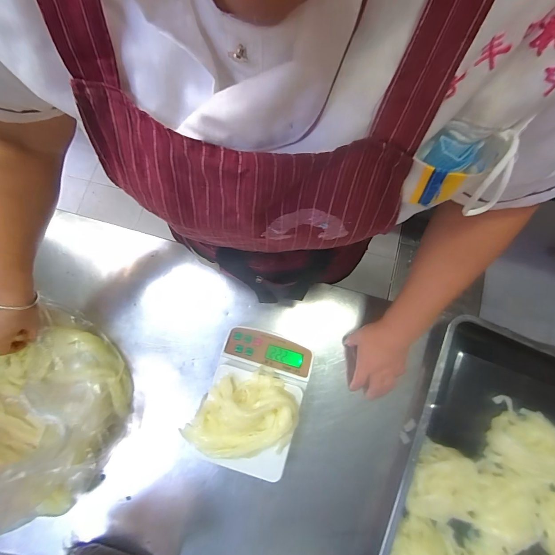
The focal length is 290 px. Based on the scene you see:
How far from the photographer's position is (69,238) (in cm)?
57.5

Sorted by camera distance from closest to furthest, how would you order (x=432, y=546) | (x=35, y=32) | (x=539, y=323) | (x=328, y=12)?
(x=328, y=12)
(x=35, y=32)
(x=432, y=546)
(x=539, y=323)

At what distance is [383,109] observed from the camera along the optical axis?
0.550ft

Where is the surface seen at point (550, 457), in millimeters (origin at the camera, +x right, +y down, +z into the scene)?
(433, 285, 465)

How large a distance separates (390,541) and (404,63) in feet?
1.94

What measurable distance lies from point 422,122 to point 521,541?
25.08 inches

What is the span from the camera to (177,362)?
0.54 metres

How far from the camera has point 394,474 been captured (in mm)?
492

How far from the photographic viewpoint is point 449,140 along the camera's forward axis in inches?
6.70

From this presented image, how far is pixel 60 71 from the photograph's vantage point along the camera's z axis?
0.569 ft

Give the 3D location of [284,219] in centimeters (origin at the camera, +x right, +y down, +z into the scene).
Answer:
(0.5, -4.5, 22.5)

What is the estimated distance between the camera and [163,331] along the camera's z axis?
0.55m

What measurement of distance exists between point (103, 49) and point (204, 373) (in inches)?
18.77

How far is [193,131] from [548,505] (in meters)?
0.72

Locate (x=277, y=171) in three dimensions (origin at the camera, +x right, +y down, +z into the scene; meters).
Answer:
(0.000, -0.067, 0.185)

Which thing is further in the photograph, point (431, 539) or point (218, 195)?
point (431, 539)

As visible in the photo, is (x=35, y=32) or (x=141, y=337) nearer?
(x=35, y=32)

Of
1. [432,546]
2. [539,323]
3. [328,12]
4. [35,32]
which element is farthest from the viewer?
[539,323]

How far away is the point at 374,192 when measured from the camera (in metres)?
0.20

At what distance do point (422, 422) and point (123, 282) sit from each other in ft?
1.92

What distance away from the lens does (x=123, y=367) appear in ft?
1.70

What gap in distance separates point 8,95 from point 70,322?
0.38 m

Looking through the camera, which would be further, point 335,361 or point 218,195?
point 335,361
